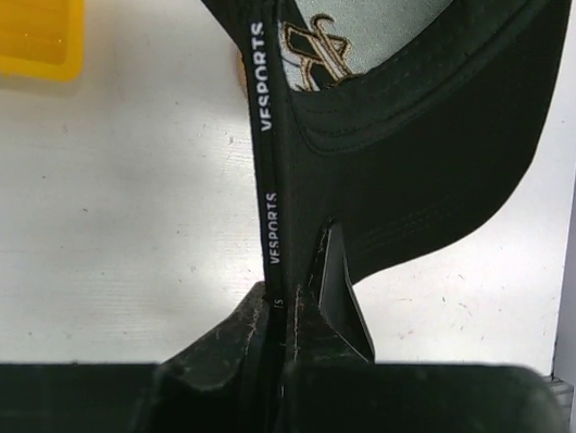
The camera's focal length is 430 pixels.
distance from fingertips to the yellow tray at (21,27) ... 412 mm
